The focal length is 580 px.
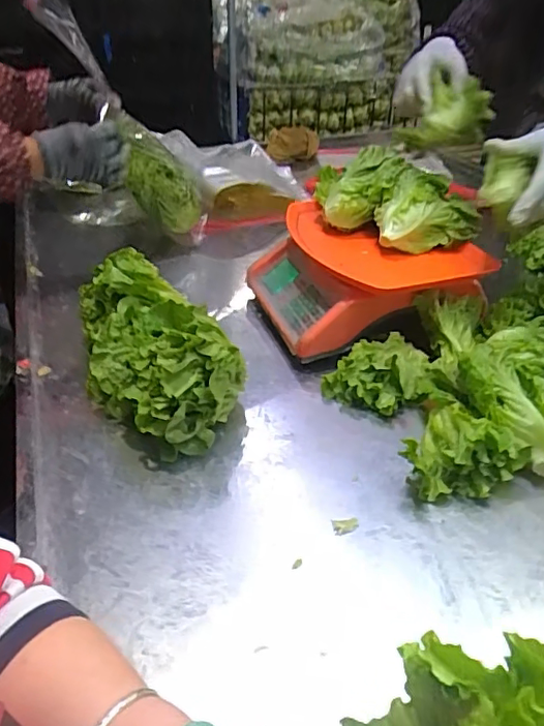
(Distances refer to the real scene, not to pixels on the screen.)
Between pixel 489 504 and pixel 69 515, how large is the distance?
43.2 centimetres

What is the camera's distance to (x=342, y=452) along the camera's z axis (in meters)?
0.68

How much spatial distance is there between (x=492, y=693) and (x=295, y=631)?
1.034ft

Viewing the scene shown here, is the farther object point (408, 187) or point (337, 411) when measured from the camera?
point (408, 187)

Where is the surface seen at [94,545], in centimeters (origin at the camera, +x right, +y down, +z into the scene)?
(-17.0, 17.5, 55.7)

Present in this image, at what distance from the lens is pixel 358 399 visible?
29.08 inches

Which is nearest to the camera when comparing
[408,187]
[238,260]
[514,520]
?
[514,520]

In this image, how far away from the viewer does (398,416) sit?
72.8cm

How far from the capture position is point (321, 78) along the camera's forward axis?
2.31 m

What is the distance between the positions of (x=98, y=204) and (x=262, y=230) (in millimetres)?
409

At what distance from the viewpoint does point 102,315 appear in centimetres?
75.6

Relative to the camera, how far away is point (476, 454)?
23.74 inches

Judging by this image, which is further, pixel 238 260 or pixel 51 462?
pixel 238 260

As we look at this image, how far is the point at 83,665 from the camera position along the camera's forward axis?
29.8 centimetres

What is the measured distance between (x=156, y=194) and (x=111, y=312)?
36.2 centimetres

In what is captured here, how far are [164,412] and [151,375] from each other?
1.94 inches

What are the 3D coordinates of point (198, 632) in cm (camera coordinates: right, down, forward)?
(-6.2, 22.7, 49.0)

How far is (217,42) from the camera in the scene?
2.24 metres

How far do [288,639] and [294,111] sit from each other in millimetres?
2245

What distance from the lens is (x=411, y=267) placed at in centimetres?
84.0

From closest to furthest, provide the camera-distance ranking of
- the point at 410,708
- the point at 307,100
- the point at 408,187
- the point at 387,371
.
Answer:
the point at 410,708 < the point at 387,371 < the point at 408,187 < the point at 307,100

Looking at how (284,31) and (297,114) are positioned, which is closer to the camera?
(284,31)

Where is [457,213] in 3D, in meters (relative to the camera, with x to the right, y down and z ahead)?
(0.266, -0.214, 0.835)
